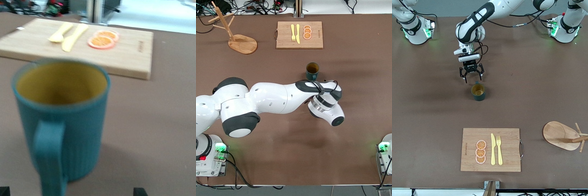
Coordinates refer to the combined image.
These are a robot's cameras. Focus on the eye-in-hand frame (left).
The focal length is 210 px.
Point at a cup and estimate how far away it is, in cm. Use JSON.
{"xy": [61, 129], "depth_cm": 14.7}
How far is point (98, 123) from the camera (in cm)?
17.6
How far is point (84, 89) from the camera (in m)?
0.214
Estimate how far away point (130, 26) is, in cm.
66.5
